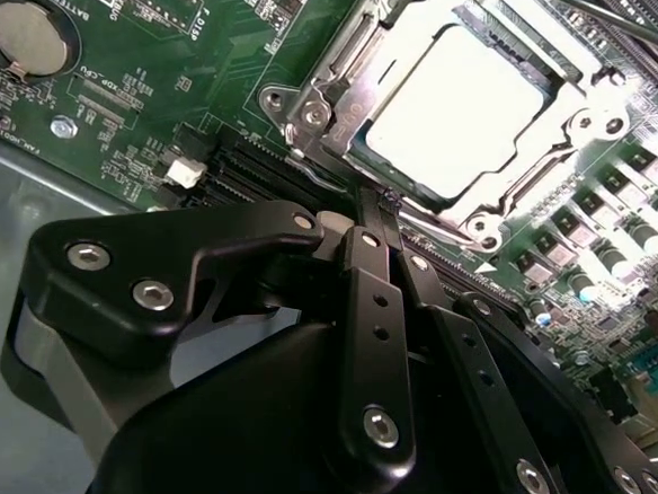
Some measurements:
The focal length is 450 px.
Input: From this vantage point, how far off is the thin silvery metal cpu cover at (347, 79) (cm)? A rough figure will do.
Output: 13 cm
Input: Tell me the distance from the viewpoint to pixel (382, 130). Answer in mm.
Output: 135 mm
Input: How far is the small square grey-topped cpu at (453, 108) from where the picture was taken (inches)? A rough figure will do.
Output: 5 in
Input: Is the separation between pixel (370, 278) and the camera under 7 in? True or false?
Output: true
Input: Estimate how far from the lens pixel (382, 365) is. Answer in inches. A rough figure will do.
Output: 3 in
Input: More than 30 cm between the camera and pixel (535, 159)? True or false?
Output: false
